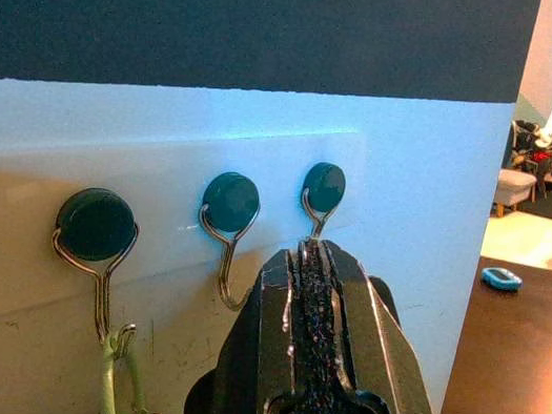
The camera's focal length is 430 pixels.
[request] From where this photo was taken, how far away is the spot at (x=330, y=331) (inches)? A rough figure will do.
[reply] 3 in
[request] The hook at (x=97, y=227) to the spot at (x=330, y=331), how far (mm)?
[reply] 52 mm
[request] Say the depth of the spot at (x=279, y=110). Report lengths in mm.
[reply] 132 mm
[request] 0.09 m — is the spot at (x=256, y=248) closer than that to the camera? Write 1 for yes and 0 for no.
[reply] 0
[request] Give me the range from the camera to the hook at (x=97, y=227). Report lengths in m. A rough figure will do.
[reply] 0.09 m
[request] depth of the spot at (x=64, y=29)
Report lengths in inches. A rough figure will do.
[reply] 3 in
